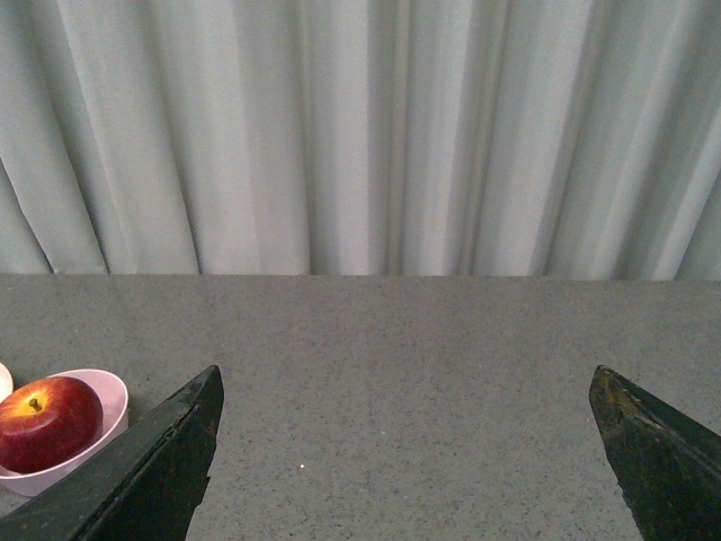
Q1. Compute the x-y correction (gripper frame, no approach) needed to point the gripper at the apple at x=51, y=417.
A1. Left: 10.2 inches, then down: 8.2 inches.

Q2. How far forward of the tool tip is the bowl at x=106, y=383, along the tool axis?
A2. Roughly 10.0 inches.

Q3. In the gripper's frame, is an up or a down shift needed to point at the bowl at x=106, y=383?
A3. Down.

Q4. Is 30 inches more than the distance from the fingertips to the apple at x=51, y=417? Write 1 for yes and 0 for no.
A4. 1

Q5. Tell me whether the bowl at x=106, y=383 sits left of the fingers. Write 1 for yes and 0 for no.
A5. 1

